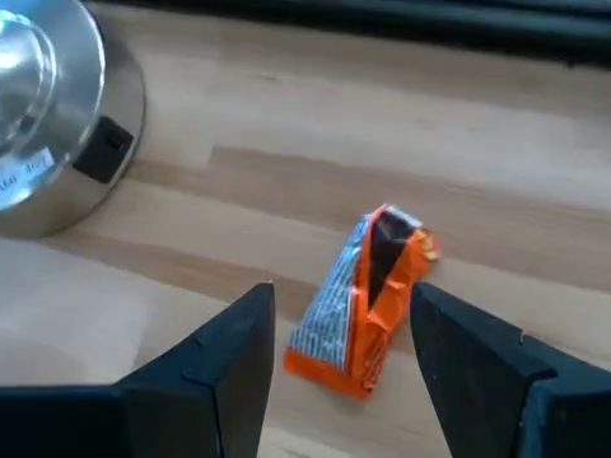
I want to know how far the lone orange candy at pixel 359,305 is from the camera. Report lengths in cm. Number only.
16.3

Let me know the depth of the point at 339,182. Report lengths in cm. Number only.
19.2

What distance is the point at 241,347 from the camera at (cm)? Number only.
7.1

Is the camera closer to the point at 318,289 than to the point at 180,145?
Yes.

